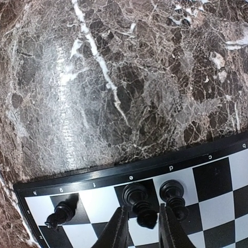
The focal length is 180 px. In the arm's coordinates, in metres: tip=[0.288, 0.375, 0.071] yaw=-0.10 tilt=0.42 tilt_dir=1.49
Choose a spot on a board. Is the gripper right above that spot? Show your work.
Board: pixel (112, 175)
Where the gripper would land: (143, 214)
Offset right in the image ≈ -0.024 m
Offset up in the image ≈ 0.012 m
Image right, in the arm's axes = (cos(yaw), sin(yaw)) = (cos(-0.10), sin(-0.10)) = (0.995, -0.100)
Image up, in the arm's axes = (-sin(yaw), cos(yaw)) = (0.100, 0.995)
Move = offset right × image right + offset up × image up = -0.024 × (0.995, -0.100) + 0.012 × (0.100, 0.995) = (-0.023, 0.014) m
Goal = tip + move = (0.288, 0.375) + (-0.023, 0.014) = (0.265, 0.389) m
Length of the move = √((-0.023)² + 0.014²) = 0.027 m
Lined up (within 0.02 m)? 0.027 ≥ 0.02, so no
